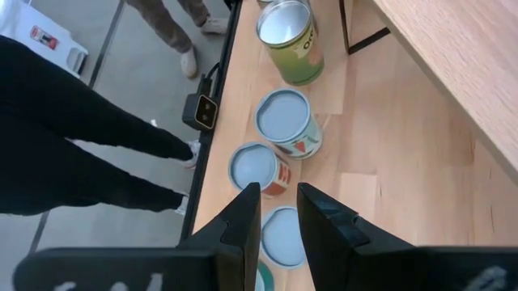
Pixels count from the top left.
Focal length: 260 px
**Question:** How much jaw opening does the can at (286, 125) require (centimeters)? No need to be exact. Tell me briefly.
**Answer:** 6 cm, roughly.

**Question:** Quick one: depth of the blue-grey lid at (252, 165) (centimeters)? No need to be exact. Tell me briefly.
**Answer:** Roughly 32 cm from the viewpoint.

